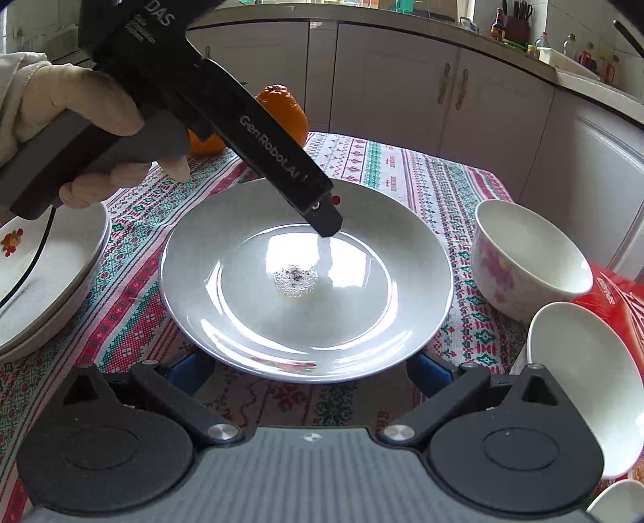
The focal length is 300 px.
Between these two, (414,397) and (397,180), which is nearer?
(414,397)

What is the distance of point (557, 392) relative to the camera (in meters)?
0.061

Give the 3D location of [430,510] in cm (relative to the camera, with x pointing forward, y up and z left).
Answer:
(3.5, -3.9, -2.0)

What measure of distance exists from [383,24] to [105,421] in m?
0.977

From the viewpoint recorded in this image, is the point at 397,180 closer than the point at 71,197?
No

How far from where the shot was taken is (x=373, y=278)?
17.8 centimetres

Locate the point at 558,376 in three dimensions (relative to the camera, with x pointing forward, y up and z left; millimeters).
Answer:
(133, -63, -156)

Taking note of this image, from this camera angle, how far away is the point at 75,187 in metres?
0.117

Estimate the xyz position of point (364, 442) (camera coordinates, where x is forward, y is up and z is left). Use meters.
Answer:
(0.055, -0.034, -0.011)

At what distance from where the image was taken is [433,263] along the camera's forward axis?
0.536ft

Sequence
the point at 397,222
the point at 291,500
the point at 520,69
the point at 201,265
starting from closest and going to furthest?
the point at 291,500 < the point at 201,265 < the point at 397,222 < the point at 520,69

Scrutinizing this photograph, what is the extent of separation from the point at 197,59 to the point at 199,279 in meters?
0.114

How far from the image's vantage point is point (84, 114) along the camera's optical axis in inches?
3.61

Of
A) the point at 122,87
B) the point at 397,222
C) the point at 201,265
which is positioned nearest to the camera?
the point at 122,87

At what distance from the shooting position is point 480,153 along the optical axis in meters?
0.844

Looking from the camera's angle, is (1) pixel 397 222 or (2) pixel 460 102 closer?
(1) pixel 397 222

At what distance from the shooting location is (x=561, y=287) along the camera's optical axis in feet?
0.570

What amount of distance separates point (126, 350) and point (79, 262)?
10.7 centimetres

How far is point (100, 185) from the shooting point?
129 mm

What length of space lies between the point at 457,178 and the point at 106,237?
40.2cm

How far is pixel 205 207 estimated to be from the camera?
179mm

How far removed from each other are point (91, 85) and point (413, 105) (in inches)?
37.07

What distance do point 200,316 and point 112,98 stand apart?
11.4cm
